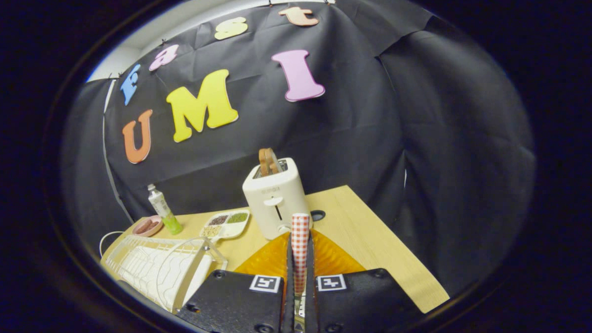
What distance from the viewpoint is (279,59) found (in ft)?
1.674

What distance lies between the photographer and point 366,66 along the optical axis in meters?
0.509

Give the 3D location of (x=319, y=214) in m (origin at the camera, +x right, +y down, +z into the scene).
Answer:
(0.063, 0.153, 0.423)

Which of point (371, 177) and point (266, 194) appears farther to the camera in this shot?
point (371, 177)

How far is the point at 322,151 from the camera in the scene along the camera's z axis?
0.599 meters

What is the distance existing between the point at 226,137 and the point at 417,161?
801 mm

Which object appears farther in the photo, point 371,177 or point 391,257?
point 371,177

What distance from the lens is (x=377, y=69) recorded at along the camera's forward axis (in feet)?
1.663

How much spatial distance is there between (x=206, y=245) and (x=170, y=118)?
0.670 m

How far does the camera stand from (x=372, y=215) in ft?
1.142

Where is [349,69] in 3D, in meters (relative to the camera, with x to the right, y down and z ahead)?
(0.218, -0.469, 0.523)

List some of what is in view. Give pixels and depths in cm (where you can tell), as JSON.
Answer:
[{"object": "small pink dish", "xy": [148, 226]}, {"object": "white wire dish rack", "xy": [157, 268]}, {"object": "orange plate", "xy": [271, 261], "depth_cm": 8.6}, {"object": "spoon", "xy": [300, 238], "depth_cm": 11.5}, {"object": "white toaster", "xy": [275, 200], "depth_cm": 28.7}, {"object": "green-bottomed bottle", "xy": [163, 209]}]

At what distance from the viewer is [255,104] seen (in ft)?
1.815

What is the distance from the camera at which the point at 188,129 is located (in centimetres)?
55.5

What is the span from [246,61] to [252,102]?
0.241m

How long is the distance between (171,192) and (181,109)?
45.1 centimetres

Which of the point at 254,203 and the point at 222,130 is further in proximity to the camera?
the point at 222,130

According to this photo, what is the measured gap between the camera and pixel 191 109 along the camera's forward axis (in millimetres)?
539
